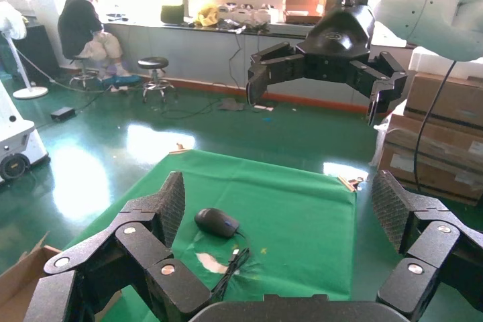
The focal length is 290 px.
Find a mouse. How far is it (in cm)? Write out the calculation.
Location: (216, 222)
Opposite edges: (196, 214), (237, 230)
Apparent size = √((237 - 196)² + (230 - 214)²) = 44 px
Real size ≈ 10.6 cm
Depth = focal length · real size / apparent size = 290 · 10.6 / 44 = 69.9 cm
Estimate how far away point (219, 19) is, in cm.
371.0
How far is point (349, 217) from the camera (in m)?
0.747
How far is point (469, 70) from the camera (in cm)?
175.8
